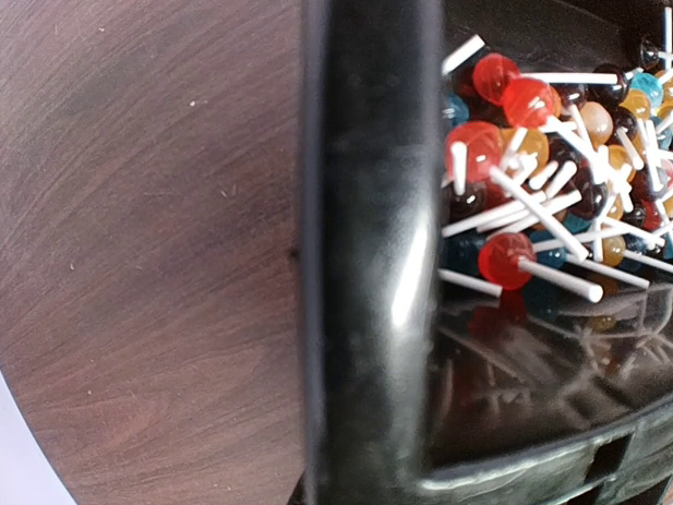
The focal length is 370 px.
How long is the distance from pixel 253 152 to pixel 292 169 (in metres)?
0.023

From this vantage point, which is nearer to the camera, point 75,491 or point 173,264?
point 173,264

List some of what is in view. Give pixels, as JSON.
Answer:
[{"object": "ball lollipops", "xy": [537, 153]}]

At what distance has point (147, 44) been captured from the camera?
18.5 cm

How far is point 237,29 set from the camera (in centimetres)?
17.8

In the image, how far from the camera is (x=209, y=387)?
19.0 centimetres

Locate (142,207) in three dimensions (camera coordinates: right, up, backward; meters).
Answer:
(-0.111, 0.026, -0.189)

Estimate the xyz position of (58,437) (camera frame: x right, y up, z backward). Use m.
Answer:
(-0.226, -0.146, -0.211)

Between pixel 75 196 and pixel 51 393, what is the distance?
15.0cm

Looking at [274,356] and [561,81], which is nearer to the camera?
[561,81]

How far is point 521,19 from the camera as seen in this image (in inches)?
5.77

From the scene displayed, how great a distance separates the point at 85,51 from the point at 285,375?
25.4 centimetres

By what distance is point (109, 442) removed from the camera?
0.203m

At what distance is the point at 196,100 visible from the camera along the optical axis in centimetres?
18.3

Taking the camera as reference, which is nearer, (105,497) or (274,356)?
(274,356)

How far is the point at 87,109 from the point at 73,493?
1.013ft

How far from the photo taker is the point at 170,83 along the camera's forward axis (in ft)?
0.603

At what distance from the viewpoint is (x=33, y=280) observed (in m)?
0.203
